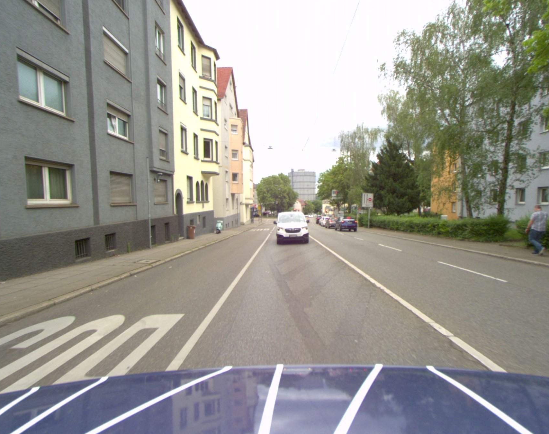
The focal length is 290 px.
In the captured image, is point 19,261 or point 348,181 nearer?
point 19,261

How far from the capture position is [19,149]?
24.3 feet

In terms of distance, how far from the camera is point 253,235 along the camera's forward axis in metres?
25.6

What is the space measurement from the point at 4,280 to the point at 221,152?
84.6ft

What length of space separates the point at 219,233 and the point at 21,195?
61.3 ft

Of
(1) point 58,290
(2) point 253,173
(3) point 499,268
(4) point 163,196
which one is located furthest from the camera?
(2) point 253,173

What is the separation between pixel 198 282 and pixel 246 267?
7.09 ft

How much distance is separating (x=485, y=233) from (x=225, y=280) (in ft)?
50.1

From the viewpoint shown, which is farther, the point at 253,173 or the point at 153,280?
the point at 253,173

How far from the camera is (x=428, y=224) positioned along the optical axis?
68.0 feet

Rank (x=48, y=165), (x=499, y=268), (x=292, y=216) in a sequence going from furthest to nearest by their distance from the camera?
(x=292, y=216)
(x=499, y=268)
(x=48, y=165)

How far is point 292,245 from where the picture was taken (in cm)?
1562

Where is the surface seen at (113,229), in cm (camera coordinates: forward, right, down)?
(1116, -606, 46)

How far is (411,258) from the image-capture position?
35.2ft

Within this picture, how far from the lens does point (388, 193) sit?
31621mm

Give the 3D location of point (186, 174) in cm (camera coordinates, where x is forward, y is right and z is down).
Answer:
(1990, -588, -289)

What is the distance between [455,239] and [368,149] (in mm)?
27786

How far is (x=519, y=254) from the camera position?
1147 cm

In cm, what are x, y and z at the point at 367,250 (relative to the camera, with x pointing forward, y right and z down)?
(1280, 412, 149)

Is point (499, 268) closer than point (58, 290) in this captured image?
No

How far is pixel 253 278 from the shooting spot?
7.91m

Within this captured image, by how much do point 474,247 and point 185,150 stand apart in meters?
17.8

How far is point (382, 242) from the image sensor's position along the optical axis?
653 inches
